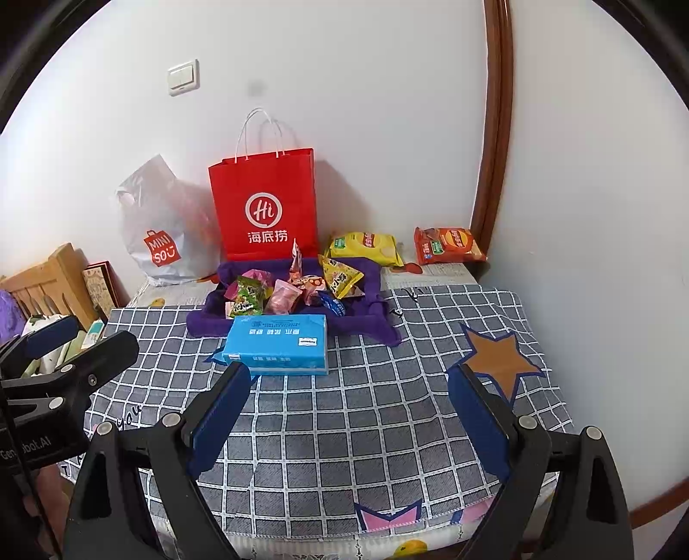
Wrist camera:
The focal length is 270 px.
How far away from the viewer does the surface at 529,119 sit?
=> 41.2cm
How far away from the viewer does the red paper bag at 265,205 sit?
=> 53.4cm
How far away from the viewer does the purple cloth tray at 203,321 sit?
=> 42.9cm
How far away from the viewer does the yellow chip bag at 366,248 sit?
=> 63.6cm
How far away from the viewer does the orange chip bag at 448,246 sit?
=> 65.8cm
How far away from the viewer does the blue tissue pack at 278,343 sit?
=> 37.0cm
